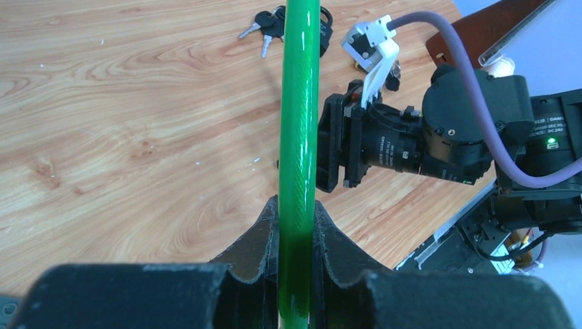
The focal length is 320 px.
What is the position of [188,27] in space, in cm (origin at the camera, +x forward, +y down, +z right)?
(40.6, -17.6, -13.1)

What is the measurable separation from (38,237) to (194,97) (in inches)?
8.16

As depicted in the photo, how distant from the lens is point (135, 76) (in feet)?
1.19

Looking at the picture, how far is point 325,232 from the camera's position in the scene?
9.9 cm

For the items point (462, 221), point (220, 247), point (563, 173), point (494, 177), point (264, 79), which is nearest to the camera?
point (563, 173)

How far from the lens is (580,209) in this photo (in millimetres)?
383

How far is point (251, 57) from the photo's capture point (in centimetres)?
42.9

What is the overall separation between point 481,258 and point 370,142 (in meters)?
0.33

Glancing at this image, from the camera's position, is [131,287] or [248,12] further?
[248,12]

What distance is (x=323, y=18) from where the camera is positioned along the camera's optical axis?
49.2cm

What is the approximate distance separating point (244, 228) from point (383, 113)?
195 millimetres

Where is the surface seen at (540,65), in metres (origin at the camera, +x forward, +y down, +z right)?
(0.642, -0.209, 0.524)

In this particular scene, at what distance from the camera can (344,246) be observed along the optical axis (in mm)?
89

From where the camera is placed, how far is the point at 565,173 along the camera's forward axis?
21.3 centimetres

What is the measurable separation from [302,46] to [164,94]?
0.32 m

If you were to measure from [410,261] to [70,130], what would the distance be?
43.6 centimetres

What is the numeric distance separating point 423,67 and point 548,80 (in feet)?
1.01

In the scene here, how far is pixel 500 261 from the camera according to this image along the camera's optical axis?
0.49 metres

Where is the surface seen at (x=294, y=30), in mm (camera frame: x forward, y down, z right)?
(95, -40, 1)

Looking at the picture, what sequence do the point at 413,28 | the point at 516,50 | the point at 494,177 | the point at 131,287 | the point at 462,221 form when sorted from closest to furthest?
1. the point at 131,287
2. the point at 462,221
3. the point at 494,177
4. the point at 413,28
5. the point at 516,50

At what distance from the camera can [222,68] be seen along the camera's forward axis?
40.8 cm

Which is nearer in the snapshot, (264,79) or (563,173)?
(563,173)

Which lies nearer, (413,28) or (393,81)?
(393,81)
